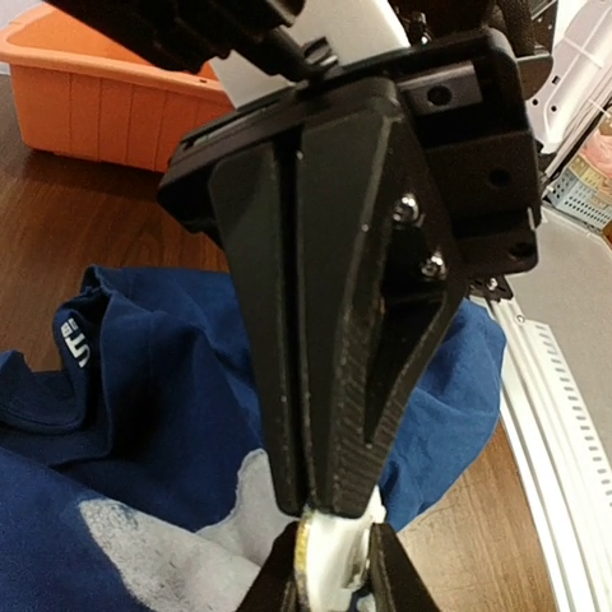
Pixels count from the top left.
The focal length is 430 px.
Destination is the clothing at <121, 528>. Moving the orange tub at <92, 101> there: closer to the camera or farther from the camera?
closer
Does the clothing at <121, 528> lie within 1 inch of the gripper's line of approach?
no
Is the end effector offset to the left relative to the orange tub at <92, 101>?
no
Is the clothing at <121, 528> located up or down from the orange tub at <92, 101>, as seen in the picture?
down
